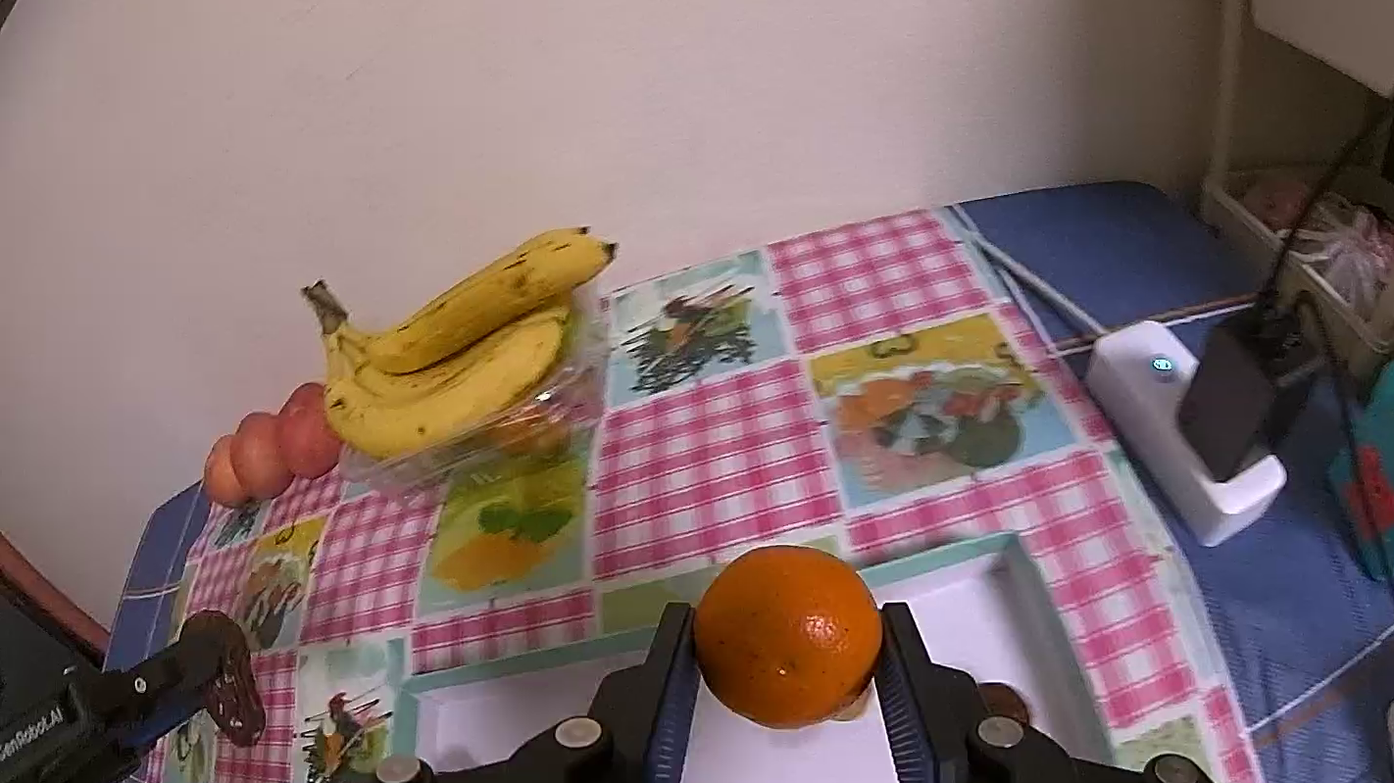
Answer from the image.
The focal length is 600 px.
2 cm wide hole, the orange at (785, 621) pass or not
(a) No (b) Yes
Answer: (a) No
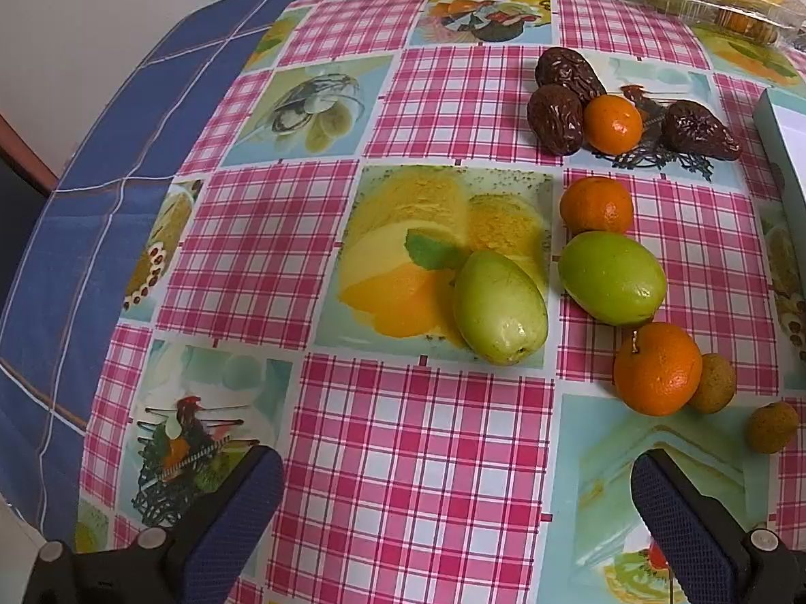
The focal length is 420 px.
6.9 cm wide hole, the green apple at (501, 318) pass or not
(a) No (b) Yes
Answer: (b) Yes
